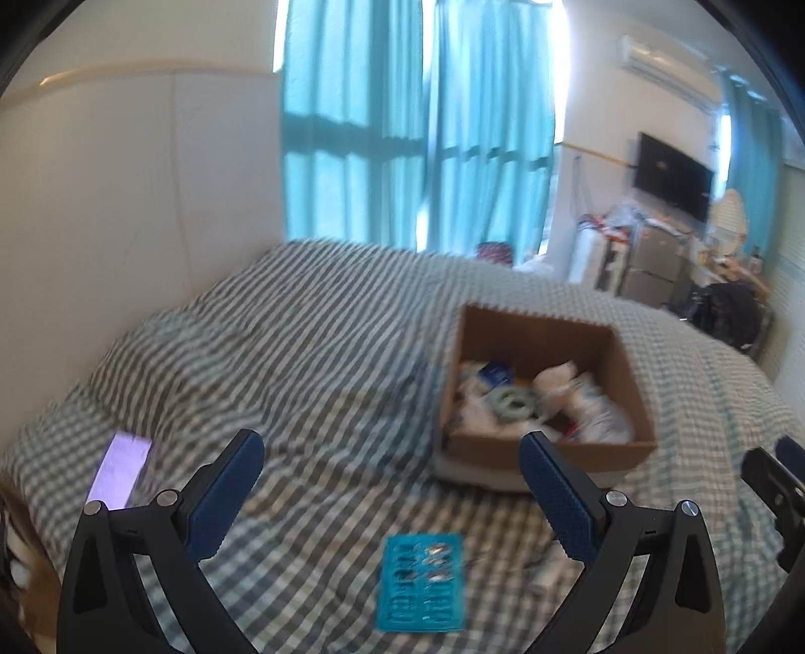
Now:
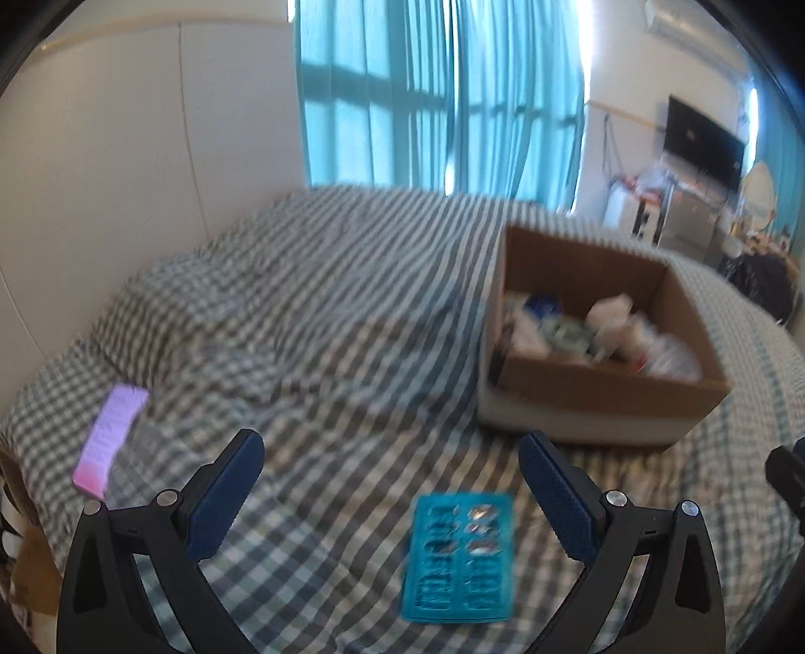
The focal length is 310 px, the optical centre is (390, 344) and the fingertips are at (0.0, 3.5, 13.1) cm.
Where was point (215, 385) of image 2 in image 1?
[214, 445]
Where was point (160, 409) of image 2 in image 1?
[167, 464]
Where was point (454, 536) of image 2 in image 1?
[415, 567]
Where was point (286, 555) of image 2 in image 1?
[286, 583]
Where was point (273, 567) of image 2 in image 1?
[277, 592]
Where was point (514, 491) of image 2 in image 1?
[465, 532]
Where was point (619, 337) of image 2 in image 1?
[561, 401]
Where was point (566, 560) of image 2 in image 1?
[509, 585]
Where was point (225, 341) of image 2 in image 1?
[218, 402]
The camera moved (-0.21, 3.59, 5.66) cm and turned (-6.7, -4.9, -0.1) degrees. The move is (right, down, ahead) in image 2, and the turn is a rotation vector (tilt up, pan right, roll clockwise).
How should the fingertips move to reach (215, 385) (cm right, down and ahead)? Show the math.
In image 1: (214, 445)
Lens distortion: too large to triangulate
Depth by eye ≈ 25.8 cm
Right of the camera ≈ -16.6 cm
Down from the camera ≈ 3.9 cm
From the fingertips = (right, down, depth) - fingertips = (-16.6, 3.9, 25.8) - (0.0, 3.5, 13.1) = (-16.6, 0.4, 12.7) cm
Between the fingers? no
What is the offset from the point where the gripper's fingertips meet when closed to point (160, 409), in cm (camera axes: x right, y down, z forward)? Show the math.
In image 1: (167, 464)
Lens distortion: too large to triangulate
Depth by eye ≈ 22.0 cm
Right of the camera ≈ -20.9 cm
Down from the camera ≈ 5.9 cm
From the fingertips = (right, down, depth) - fingertips = (-20.9, 5.9, 22.0) - (0.0, 3.5, 13.1) = (-20.9, 2.4, 8.9) cm
Between the fingers? no
